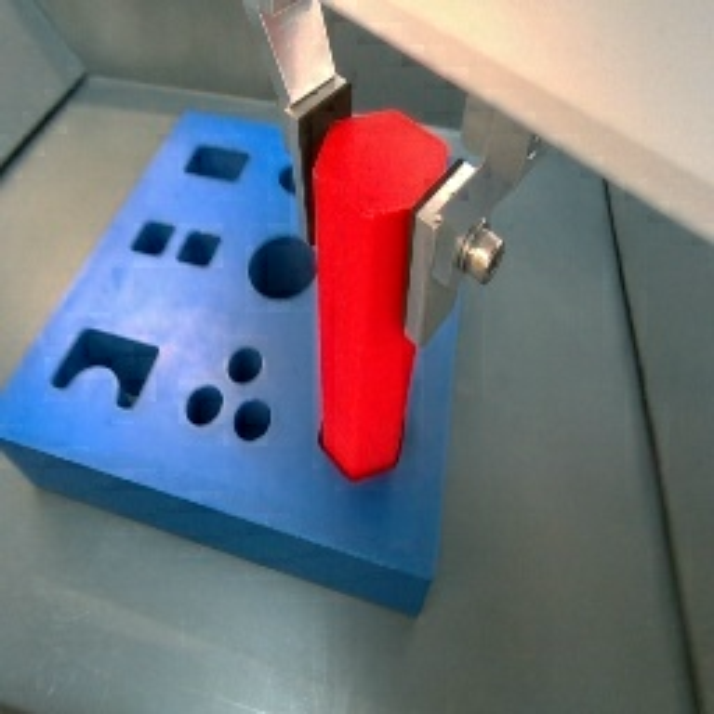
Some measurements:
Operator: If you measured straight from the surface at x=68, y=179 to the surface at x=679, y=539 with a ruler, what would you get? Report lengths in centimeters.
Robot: 50.1 centimeters
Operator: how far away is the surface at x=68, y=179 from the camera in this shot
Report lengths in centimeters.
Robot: 38.8 centimeters
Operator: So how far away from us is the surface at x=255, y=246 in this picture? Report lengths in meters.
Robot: 0.278 meters
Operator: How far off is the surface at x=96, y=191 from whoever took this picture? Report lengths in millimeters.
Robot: 381 millimeters
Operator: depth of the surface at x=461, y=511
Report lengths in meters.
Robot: 0.252 meters
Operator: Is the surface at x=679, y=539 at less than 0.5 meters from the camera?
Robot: yes
